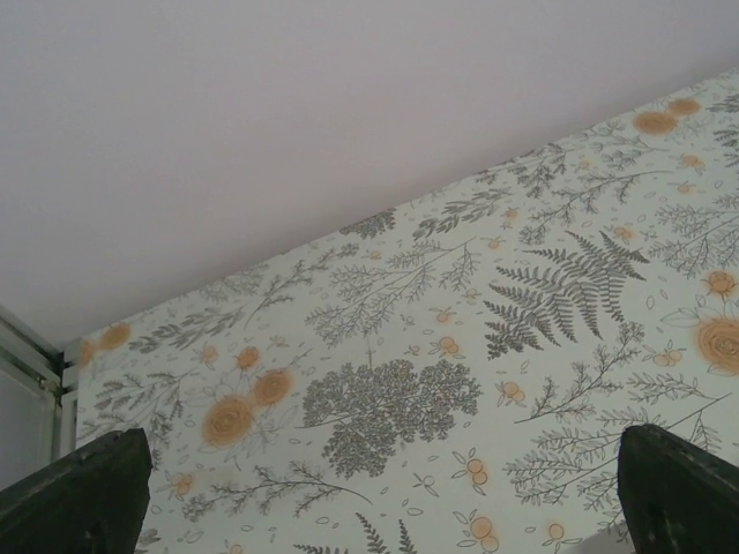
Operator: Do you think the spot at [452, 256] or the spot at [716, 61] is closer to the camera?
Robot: The spot at [452, 256]
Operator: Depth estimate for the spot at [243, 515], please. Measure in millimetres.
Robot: 331mm
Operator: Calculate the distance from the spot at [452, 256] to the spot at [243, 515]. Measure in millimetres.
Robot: 260mm
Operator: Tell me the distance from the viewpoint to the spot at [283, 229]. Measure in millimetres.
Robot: 490mm
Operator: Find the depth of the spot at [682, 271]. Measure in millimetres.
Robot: 385mm
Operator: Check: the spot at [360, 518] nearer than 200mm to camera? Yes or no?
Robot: No
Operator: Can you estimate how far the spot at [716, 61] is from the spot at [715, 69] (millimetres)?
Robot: 10mm
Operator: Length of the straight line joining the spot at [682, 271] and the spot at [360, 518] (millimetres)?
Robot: 303mm
